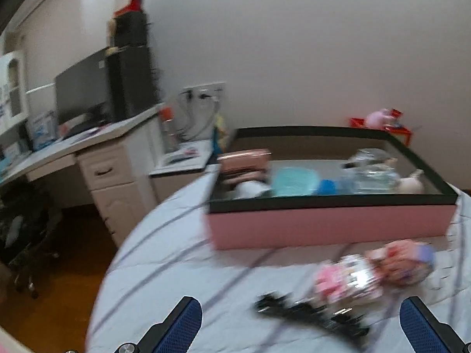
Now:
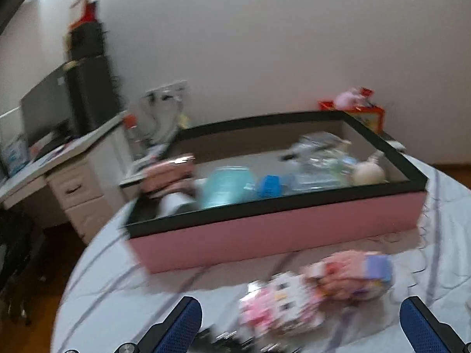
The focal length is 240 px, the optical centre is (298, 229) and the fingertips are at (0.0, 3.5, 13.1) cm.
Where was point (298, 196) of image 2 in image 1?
[357, 196]
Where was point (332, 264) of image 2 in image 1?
[394, 248]
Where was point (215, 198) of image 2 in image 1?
[286, 190]
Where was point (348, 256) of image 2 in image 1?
[405, 243]
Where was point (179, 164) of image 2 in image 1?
[256, 157]
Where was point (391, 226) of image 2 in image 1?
[426, 231]
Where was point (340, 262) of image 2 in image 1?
[400, 247]
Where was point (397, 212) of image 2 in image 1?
[431, 219]
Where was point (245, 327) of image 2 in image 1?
[319, 295]
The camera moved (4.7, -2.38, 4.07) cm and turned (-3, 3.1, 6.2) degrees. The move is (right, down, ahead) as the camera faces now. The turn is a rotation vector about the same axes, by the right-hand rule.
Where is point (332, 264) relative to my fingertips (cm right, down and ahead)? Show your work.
Same point in image 1: (394, 248)
Lens distortion: too large to triangulate
Depth by eye ≈ 14.7 cm
Right of the camera = (x - centre x) × depth / focal length = (332 - 298) × 14.7 / 240 = 2.1 cm
Down from the camera = (y - centre y) × depth / focal length = (264 - 229) × 14.7 / 240 = 2.1 cm
From the fingertips = (right, down, depth) - fingertips = (2.1, 2.1, 14.7) - (0.0, 3.5, 13.1) = (2.1, -1.4, 1.6) cm
Between the fingers? no
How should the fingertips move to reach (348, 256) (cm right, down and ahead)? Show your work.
Same point in image 1: (405, 243)
Lens distortion: too large to triangulate
Depth by eye ≈ 14.7 cm
Right of the camera = (x - centre x) × depth / focal length = (348 - 298) × 14.7 / 240 = 3.1 cm
Down from the camera = (y - centre y) × depth / focal length = (256 - 229) × 14.7 / 240 = 1.7 cm
From the fingertips = (right, down, depth) - fingertips = (3.1, 1.7, 14.7) - (0.0, 3.5, 13.1) = (3.1, -1.8, 1.6) cm
Between the fingers? no
